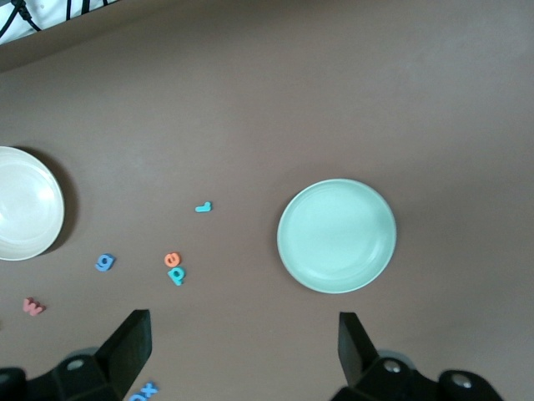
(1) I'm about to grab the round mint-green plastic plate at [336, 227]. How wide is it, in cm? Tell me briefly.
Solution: I'd estimate 20.0cm.
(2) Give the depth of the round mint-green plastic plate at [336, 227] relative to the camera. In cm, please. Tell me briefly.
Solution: Somewhere near 56.2cm.
